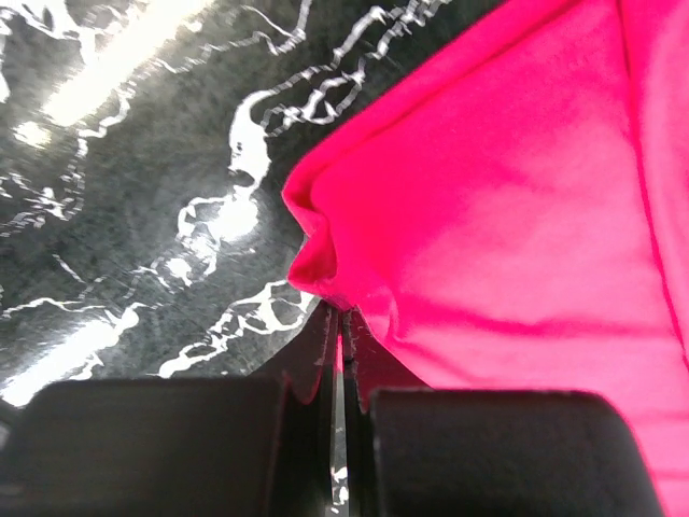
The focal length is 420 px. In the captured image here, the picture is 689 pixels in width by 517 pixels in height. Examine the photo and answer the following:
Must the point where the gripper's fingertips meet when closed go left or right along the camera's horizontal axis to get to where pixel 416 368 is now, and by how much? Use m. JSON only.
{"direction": "right", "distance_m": 0.037}

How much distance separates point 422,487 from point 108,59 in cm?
16.9

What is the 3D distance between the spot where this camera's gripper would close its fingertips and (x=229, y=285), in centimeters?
6.5

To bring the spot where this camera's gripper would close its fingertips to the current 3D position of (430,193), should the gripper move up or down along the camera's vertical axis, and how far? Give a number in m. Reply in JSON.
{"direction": "up", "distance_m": 0.049}

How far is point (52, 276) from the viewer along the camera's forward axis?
178mm

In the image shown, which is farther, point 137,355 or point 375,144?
point 137,355

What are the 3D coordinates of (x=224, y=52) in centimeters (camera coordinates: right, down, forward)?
(-4.3, -7.4, 14.8)

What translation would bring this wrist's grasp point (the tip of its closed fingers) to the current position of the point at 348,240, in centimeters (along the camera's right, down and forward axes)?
(0.3, -2.9, 2.9)

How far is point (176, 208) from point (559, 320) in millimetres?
191

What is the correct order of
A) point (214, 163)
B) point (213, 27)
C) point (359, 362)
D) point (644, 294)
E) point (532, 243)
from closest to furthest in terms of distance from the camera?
point (359, 362) < point (213, 27) < point (214, 163) < point (532, 243) < point (644, 294)

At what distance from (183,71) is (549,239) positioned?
16.9cm

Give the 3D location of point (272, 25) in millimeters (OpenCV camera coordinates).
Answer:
(-26, -83, 145)

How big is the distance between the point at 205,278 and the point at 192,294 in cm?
1.1

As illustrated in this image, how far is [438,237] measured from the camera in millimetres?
187

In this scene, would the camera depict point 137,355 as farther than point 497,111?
Yes

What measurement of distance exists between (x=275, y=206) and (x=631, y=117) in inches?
6.01

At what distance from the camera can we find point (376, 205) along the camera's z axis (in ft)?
0.58

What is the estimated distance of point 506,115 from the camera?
0.17m

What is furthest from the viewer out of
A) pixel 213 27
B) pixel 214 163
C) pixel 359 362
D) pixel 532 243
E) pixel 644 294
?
pixel 644 294

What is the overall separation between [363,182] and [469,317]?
0.09 metres

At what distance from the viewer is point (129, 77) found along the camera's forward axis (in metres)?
0.15

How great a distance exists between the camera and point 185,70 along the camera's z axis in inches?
5.85

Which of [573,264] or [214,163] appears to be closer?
[214,163]

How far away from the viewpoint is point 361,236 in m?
0.18

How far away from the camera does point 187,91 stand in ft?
0.50

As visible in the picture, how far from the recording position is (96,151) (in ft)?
0.52

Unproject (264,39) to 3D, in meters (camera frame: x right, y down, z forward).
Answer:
(-0.029, -0.079, 0.147)
